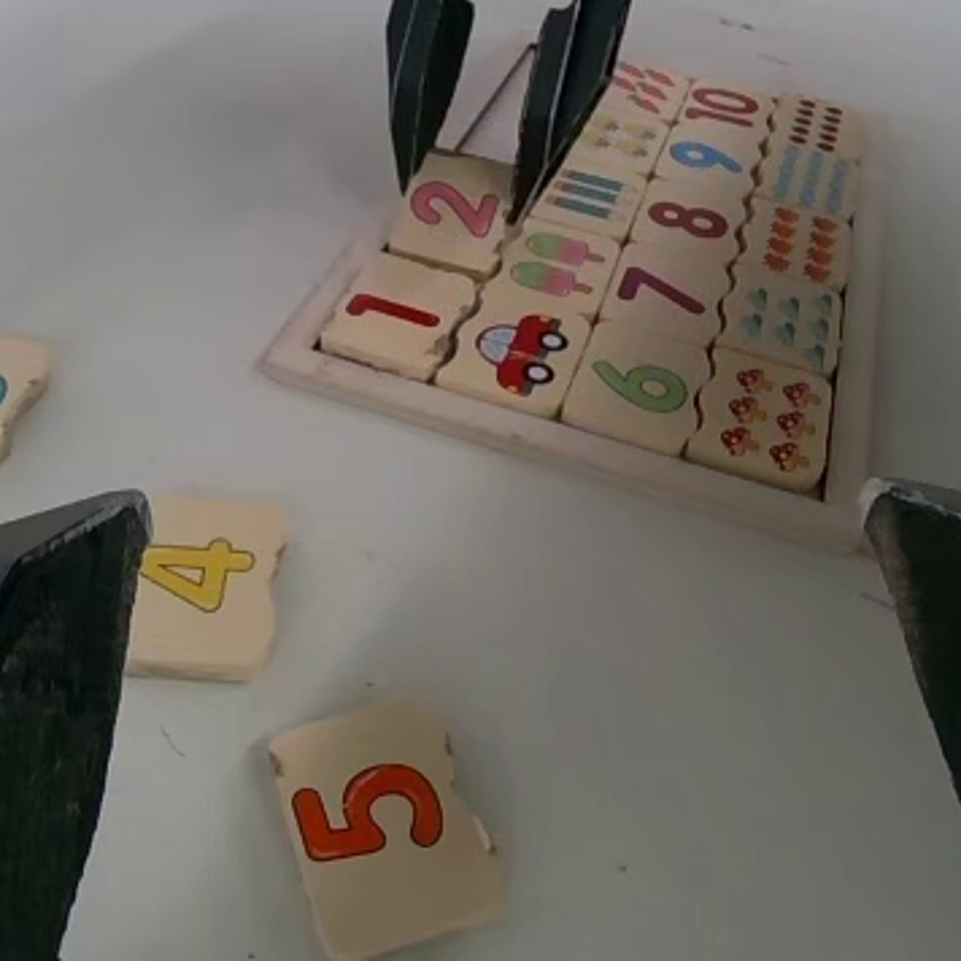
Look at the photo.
How wide do my fingers need to spread to hold the tile at (395, 857) (inches)?

1.0 inches.

I'm wondering how far the tile at (395, 857) is from the puzzle board at (630, 136). Answer in inches.

9.2 inches.

The tile at (395, 857) vs the puzzle board, which is nearer the lens?

The tile.

